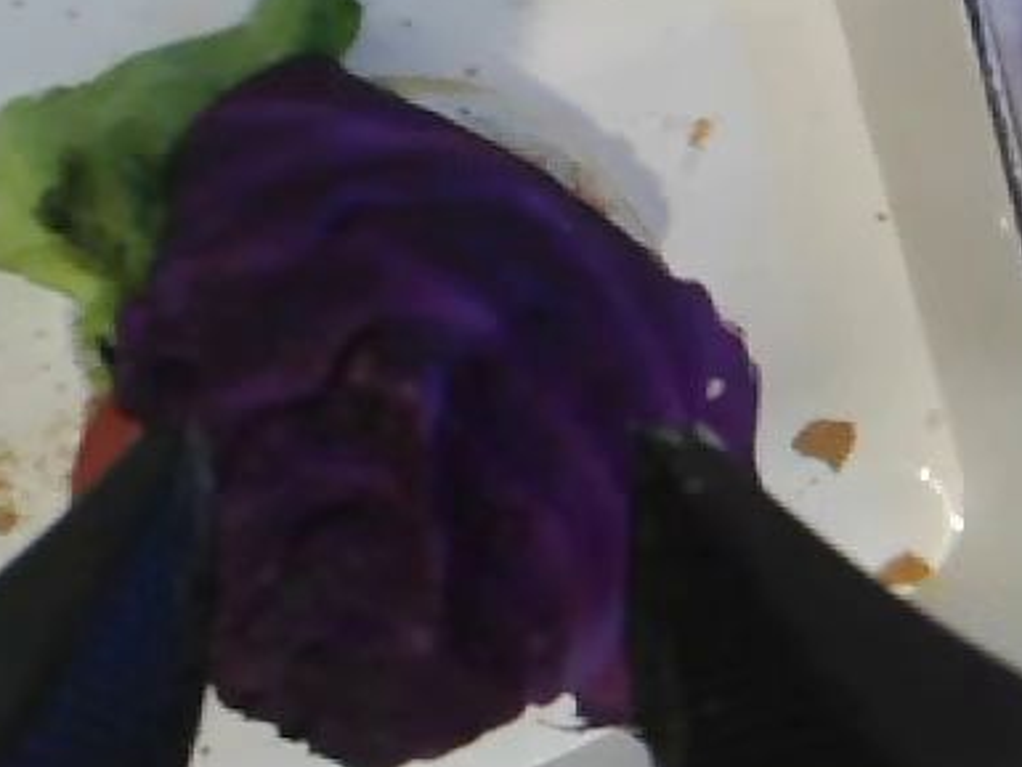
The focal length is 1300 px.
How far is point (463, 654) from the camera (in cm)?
15.5
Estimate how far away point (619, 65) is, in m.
0.21
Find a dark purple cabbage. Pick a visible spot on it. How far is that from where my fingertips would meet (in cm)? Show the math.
Where the fingertips would meet: pixel (425, 520), depth ≈ 12.1 cm
Dark purple cabbage: pixel (420, 348), depth ≈ 15.7 cm
Ahead = object depth - fingertip depth = 15.7 - 12.1 = 3.6 cm
Right of the fingertips ≈ 0.0 cm
Down from the fingertips ≈ -1.2 cm
Distance = √(ahead² + right² + down²) = √(3.6² + 0.0² + (-1.2)²) = 3.8 cm
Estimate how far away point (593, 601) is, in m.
0.16
